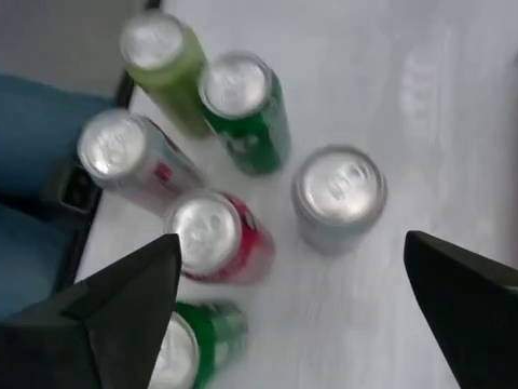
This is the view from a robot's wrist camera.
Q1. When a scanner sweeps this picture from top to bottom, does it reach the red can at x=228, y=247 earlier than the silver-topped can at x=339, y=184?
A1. No

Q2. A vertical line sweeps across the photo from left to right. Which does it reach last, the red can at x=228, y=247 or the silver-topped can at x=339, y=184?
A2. The silver-topped can

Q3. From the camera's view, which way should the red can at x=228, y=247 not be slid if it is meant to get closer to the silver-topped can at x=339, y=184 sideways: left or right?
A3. Left

